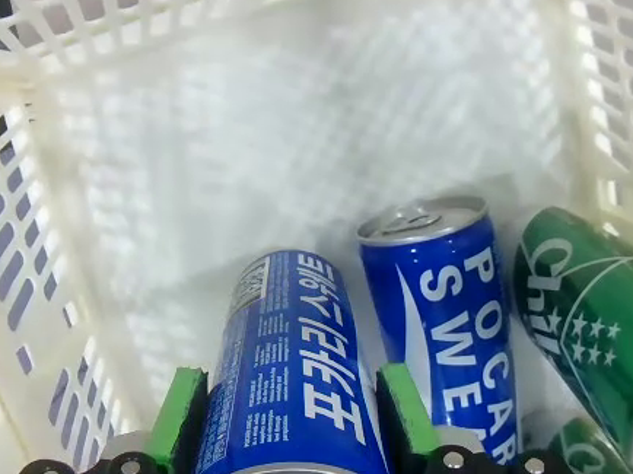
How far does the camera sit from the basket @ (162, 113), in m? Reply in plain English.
Relative to the camera, the basket @ (162, 113) sits at a depth of 0.210 m.
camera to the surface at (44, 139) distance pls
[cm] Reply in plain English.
The surface at (44, 139) has a depth from the camera of 20.6 cm.
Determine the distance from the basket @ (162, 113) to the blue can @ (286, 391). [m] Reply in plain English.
The Euclidean distance from the basket @ (162, 113) to the blue can @ (286, 391) measures 0.138 m.
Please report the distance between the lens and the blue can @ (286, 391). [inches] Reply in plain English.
From the viewpoint of this photo, the blue can @ (286, 391) is 4.7 in away.
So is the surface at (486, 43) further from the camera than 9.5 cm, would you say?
Yep
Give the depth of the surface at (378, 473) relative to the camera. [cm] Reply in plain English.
In this image, the depth of the surface at (378, 473) is roughly 10.4 cm.
